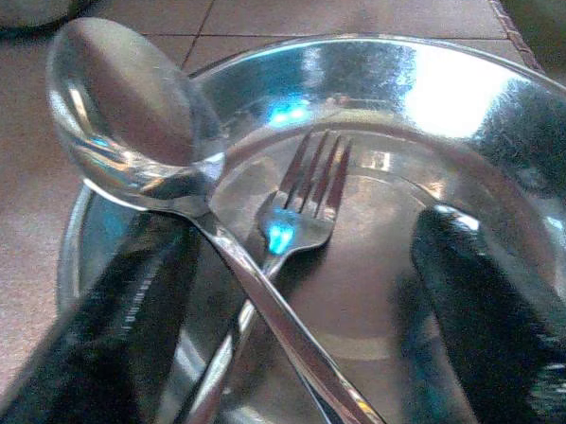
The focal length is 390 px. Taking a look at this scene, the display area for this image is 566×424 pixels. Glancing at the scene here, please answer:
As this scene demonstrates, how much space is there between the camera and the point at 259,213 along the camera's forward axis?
13.8 cm

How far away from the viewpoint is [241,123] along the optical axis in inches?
6.14

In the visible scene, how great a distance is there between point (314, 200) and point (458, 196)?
0.05 meters

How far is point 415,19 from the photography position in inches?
9.14

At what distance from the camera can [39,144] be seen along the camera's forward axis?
0.18 meters

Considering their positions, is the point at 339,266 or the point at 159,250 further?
the point at 339,266

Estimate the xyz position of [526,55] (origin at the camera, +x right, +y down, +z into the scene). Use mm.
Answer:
(132, -85, 206)

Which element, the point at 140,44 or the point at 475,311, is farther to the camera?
the point at 140,44

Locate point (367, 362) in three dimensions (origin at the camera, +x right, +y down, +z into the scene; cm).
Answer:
(2.4, 4.3, 10.9)

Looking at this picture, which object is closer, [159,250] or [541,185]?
[159,250]

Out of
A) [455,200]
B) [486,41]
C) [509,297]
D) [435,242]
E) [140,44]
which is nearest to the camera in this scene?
[509,297]

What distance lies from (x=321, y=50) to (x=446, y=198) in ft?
0.25

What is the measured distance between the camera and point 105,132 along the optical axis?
96 millimetres

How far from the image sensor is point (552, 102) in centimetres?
13.0

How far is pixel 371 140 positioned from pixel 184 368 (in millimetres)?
111

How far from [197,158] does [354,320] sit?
0.07m

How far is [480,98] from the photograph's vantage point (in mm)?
145

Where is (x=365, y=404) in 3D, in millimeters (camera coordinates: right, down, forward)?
(16, 38, 75)

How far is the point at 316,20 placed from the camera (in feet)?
0.77

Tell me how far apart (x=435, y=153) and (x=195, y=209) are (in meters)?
0.10

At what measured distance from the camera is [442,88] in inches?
5.93

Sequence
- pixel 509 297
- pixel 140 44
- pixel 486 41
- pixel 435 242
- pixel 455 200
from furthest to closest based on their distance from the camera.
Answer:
pixel 486 41 > pixel 455 200 > pixel 140 44 > pixel 435 242 > pixel 509 297
